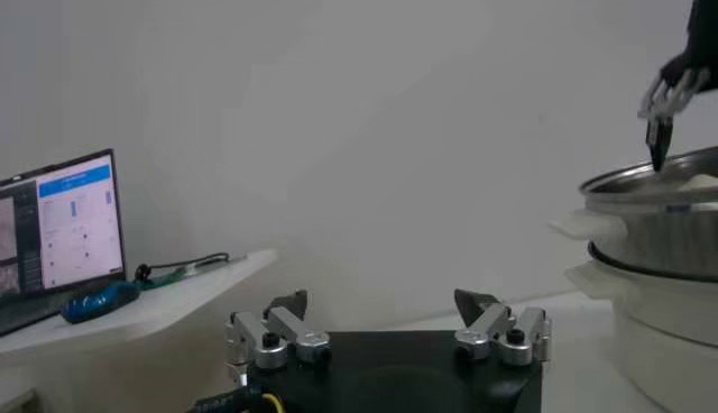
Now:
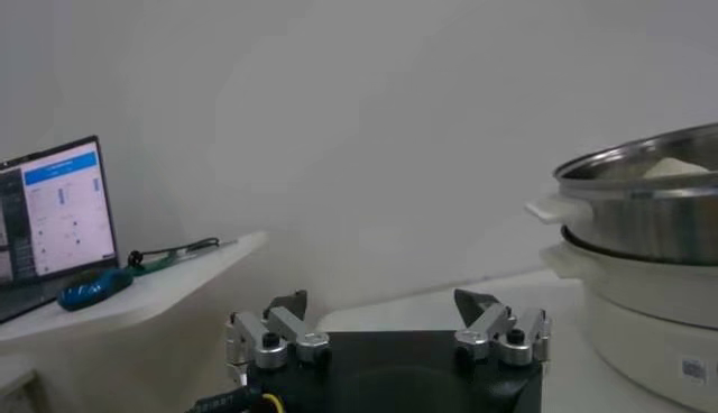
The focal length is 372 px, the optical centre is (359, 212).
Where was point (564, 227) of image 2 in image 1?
[592, 245]
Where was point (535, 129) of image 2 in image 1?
[552, 147]
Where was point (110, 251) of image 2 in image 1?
[118, 265]
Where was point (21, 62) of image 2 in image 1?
[44, 78]
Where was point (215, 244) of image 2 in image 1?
[225, 259]
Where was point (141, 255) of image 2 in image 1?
[149, 269]
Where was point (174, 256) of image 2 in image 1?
[182, 271]
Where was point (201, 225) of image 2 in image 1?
[210, 240]
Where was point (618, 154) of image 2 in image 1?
[648, 170]
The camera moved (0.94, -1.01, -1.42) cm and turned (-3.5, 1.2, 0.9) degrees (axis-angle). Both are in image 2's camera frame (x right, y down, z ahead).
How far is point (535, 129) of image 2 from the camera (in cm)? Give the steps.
Same point in image 1: (552, 147)
Lens distortion: small
With the camera's turn undone = (552, 147) rotated by (3.5, -1.2, -0.9) degrees = (543, 121)
Parallax in x = 543 - 535 = 8 px, too small to triangulate
Depth ≈ 67.4 cm
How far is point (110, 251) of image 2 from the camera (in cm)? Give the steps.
Same point in image 1: (118, 265)
Lens distortion: small
With the camera's turn undone = (118, 265) rotated by (3.5, -1.2, -0.9) degrees = (109, 246)
Parallax in y = 246 - 251 = -5 px, too small to triangulate
Depth ≈ 67.2 cm
